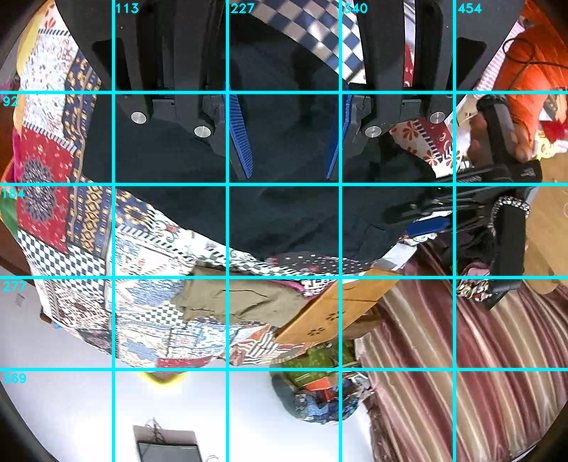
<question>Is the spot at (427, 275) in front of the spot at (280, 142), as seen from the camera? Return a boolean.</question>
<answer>false</answer>
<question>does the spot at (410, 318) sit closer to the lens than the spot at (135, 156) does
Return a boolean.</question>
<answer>false</answer>
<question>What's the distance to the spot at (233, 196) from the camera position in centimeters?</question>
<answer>21.5</answer>
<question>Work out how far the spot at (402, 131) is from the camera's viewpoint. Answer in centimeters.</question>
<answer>26.7</answer>
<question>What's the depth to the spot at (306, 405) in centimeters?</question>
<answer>120.8</answer>
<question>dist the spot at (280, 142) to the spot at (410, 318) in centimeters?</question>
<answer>164.7</answer>
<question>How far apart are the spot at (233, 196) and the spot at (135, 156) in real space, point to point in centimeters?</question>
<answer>10.7</answer>
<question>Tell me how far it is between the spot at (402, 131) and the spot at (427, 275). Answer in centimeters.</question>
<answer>148.9</answer>
